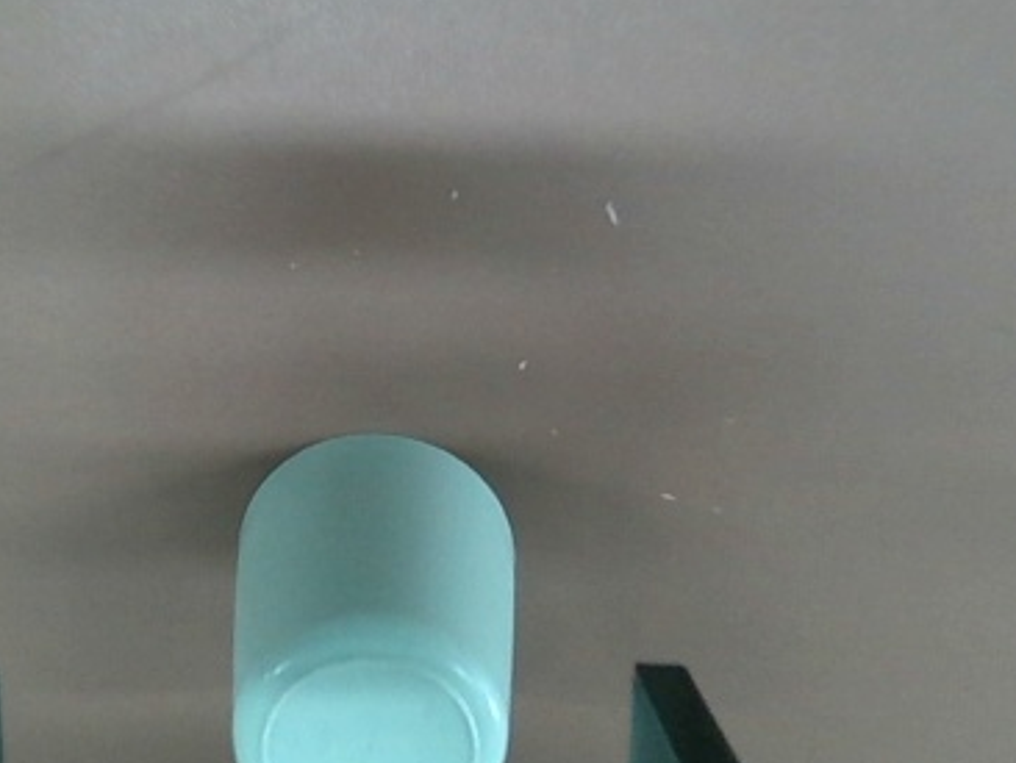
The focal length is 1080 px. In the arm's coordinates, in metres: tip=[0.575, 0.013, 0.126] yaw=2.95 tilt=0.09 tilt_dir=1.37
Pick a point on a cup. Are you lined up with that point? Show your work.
Cup: at (373, 628)
Going straight down, the gripper lands at: (353, 426)
Offset right in the picture ≈ 0.006 m
Offset up in the picture ≈ -0.016 m
Picture right, in the arm's axes = (cos(yaw), sin(yaw)) = (cos(2.95), sin(2.95)) = (-0.982, 0.190)
Picture up, in the arm's axes = (-sin(yaw), cos(yaw)) = (-0.190, -0.982)
Move = offset right * picture right + offset up * picture up = 0.006 * (-0.982, 0.190) + (-0.016) * (-0.190, -0.982) = (-0.003, 0.017) m
New position = tip + move = (0.575, 0.013) + (-0.003, 0.017) = (0.572, 0.030) m
Distance to move = sqrt((-0.003)^2 + 0.017^2) = 0.017 m
Lined up (within 0.02 m)? 0.017 < 0.02, so yes
